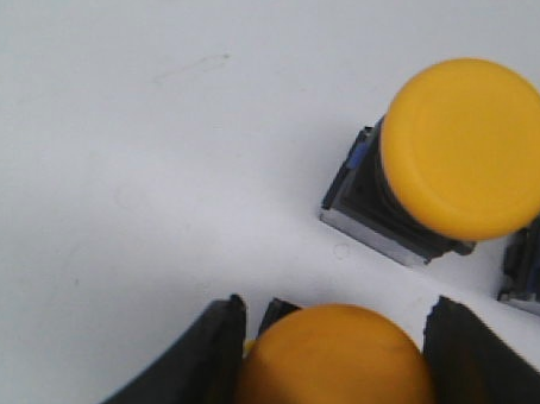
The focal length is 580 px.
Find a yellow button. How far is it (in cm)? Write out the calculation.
Position in the image: (470, 133)
Edges: (470, 58), (470, 239)
Size in the image = 239 - 58 = 181 px
Real size ≈ 3.8 cm
Distance = focal length * real size / size in the image = 580 * 3.8 / 181 = 12.2 cm
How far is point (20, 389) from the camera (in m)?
0.16
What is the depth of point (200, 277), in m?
0.18
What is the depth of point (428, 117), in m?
0.12
